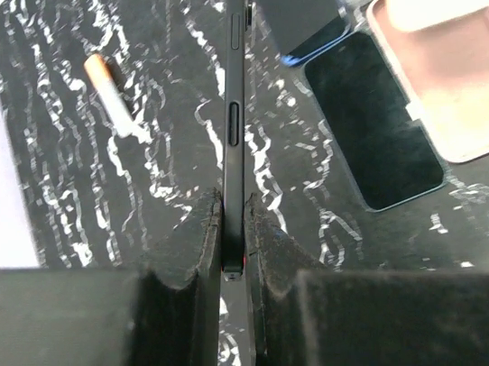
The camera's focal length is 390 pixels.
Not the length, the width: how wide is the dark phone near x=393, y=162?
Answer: About 64 millimetres, judging by the image.
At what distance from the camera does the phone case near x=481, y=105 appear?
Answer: It's about 288 millimetres away.
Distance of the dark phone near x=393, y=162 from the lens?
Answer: Around 318 millimetres.
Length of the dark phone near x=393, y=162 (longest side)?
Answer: I'd put the dark phone near x=393, y=162 at 144 millimetres.
